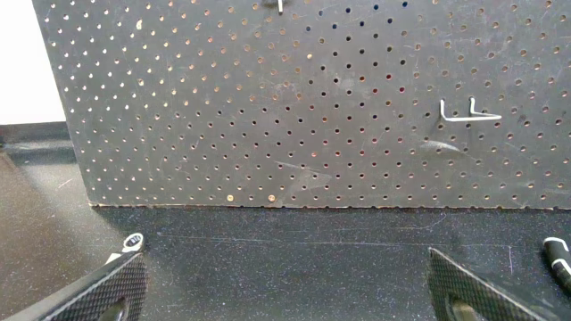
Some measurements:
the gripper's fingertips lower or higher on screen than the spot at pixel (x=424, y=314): higher
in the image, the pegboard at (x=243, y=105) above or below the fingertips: above
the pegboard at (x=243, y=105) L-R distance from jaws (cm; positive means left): 5.6
